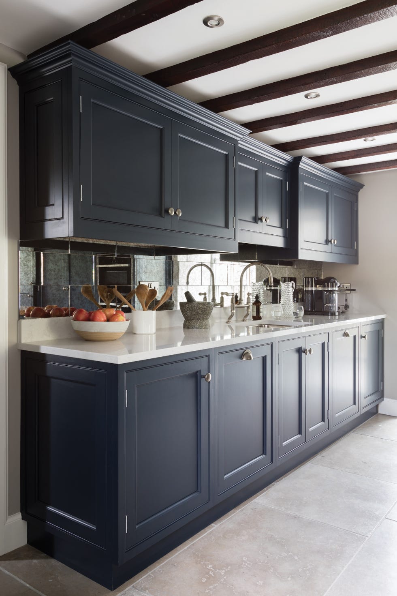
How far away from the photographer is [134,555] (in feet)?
6.22

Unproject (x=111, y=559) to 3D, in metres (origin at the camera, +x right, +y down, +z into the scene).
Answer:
(-0.35, 1.04, 1.84)

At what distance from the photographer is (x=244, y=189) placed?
316 centimetres

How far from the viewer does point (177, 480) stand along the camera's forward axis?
2.12m

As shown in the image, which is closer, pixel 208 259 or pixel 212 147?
pixel 212 147

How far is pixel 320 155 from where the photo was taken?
3916 millimetres

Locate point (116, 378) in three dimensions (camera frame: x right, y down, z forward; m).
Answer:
(-0.32, 0.31, 1.80)

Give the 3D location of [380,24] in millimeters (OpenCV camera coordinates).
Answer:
(795, -1192, 2023)

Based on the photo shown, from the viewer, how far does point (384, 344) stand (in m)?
4.50

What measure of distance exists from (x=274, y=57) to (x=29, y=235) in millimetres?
1456

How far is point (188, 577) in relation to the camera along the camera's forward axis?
1.95 m

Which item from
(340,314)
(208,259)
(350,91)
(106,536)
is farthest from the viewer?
(340,314)

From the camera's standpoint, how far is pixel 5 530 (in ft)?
7.07

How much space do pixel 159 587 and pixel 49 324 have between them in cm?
126

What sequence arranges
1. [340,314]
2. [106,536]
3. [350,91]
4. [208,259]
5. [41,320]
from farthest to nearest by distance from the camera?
1. [340,314]
2. [208,259]
3. [350,91]
4. [41,320]
5. [106,536]

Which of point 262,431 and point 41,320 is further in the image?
point 262,431

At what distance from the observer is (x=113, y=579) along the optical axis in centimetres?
188

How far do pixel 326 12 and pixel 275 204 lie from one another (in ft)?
5.48

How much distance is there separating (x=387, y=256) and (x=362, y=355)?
1.06m

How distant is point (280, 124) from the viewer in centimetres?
306

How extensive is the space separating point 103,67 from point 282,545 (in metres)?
2.35

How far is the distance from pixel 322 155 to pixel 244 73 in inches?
66.5
